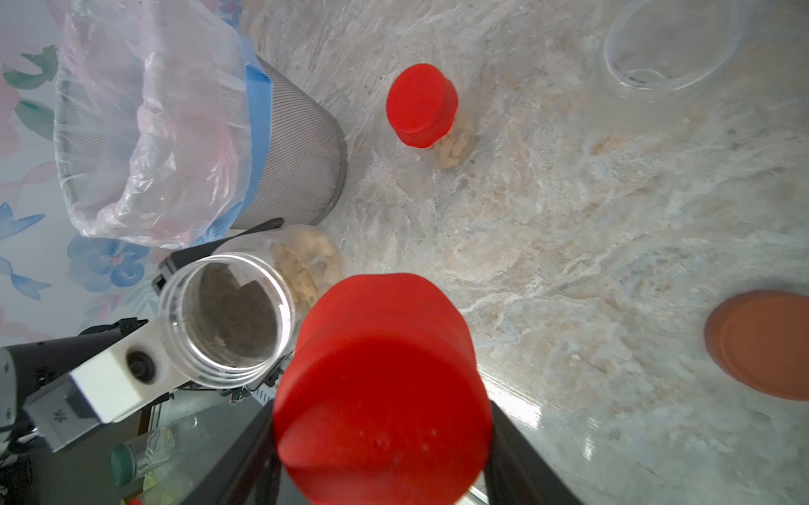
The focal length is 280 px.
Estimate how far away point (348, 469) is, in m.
0.079
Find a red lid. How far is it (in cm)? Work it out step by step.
Position in the image: (422, 97)
Endpoints: (395, 80), (447, 132)
Size in pixels = sqrt((447 - 395)**2 + (132 - 80)**2) = 74 px
Actual size ~ 7.3 cm
Distance from the camera = focal length * actual size / size in pixels = 280 * 7.3 / 74 = 27.6 cm
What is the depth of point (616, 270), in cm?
30.4
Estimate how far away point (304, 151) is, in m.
0.393
